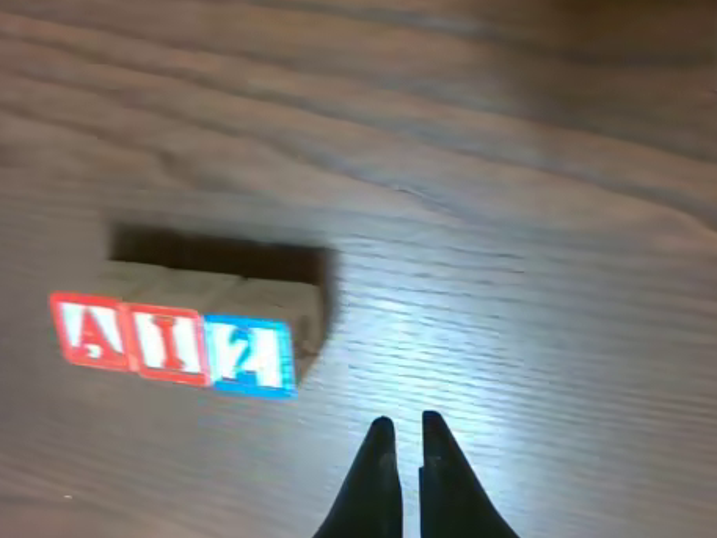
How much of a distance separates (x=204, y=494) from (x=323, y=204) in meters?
0.161

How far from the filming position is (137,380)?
231 mm

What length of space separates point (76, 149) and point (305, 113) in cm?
9.2

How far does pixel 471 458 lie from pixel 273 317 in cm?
9.8

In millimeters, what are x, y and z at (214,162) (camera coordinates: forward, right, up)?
(181, -50, 37)

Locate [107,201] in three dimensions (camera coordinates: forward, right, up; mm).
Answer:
(200, -95, 26)

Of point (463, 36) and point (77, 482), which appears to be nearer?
point (463, 36)

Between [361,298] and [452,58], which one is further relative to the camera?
[361,298]

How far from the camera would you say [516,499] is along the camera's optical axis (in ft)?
0.651

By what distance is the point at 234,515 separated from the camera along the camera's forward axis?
9.73 inches

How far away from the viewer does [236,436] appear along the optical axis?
0.227 m

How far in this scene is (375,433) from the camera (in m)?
0.084

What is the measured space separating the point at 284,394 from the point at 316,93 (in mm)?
98

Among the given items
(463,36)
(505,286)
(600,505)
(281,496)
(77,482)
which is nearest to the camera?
(463,36)

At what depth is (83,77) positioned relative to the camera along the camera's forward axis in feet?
0.601

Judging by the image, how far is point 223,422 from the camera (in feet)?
0.742

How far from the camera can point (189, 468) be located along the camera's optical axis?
0.799 ft

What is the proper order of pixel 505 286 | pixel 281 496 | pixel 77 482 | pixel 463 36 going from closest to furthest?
1. pixel 463 36
2. pixel 505 286
3. pixel 281 496
4. pixel 77 482

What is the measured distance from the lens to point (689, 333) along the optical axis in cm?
15.6

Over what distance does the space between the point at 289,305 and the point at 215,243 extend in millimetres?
42

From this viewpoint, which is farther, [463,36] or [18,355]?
[18,355]

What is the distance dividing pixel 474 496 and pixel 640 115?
12.3 centimetres

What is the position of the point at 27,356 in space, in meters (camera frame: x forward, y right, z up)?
(0.244, -0.152, -0.041)
